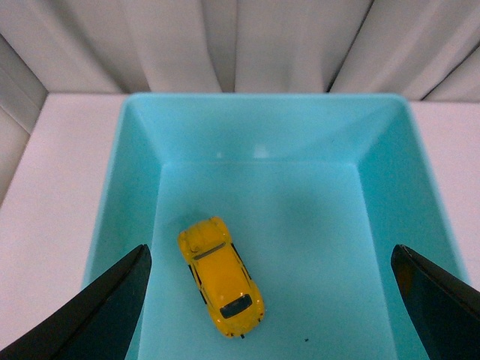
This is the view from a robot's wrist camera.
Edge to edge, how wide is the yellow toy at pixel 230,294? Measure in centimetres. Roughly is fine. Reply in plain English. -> Width-wise, the yellow toy at pixel 230,294 comes in at 4 cm.
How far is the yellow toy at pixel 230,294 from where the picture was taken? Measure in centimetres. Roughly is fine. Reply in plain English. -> Looking through the camera, the yellow toy at pixel 230,294 is about 24 cm away.
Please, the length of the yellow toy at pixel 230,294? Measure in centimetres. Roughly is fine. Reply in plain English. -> Physically, the yellow toy at pixel 230,294 is about 10 cm in length.
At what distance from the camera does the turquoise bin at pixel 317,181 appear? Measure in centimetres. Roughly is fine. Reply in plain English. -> In camera coordinates, the turquoise bin at pixel 317,181 has a depth of 34 cm.
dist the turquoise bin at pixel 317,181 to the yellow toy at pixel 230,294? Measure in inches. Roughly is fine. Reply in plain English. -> A straight line from the turquoise bin at pixel 317,181 to the yellow toy at pixel 230,294 would be 6 in long.
